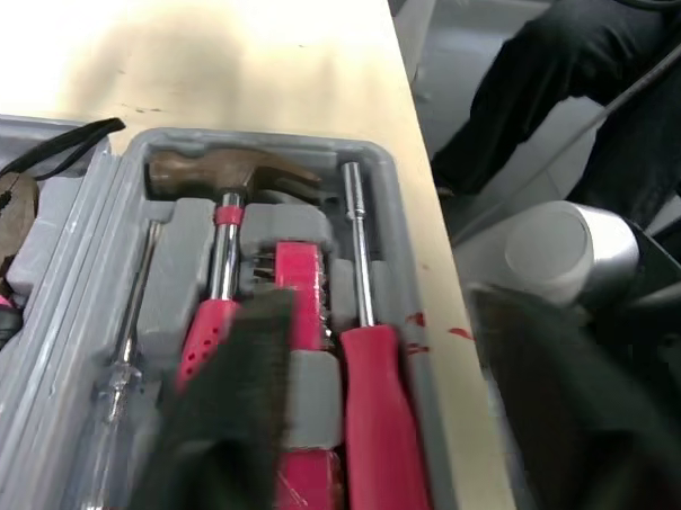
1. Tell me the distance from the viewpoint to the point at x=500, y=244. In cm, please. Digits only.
31.9
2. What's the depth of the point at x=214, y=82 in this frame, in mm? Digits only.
254
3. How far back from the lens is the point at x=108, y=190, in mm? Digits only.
174
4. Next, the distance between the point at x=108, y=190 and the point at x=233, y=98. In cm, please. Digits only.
10.2
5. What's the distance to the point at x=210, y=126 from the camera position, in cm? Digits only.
23.0
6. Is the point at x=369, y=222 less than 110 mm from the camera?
No
